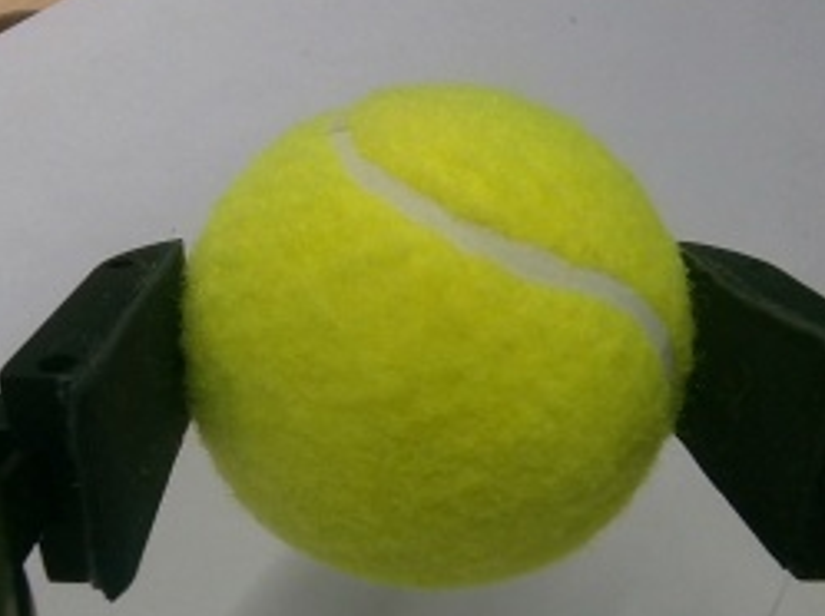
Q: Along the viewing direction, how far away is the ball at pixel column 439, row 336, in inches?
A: 2.5 in
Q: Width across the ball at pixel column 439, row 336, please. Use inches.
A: 2.2 in
